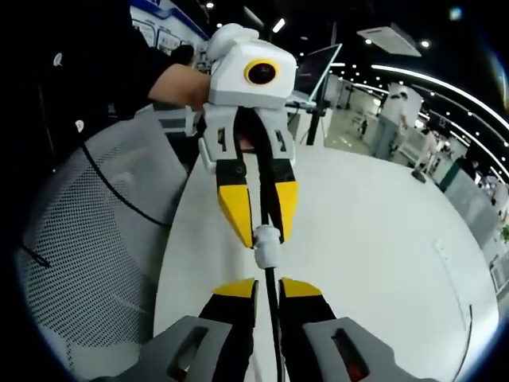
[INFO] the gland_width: 0.8 inches
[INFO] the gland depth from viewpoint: 4.7 inches
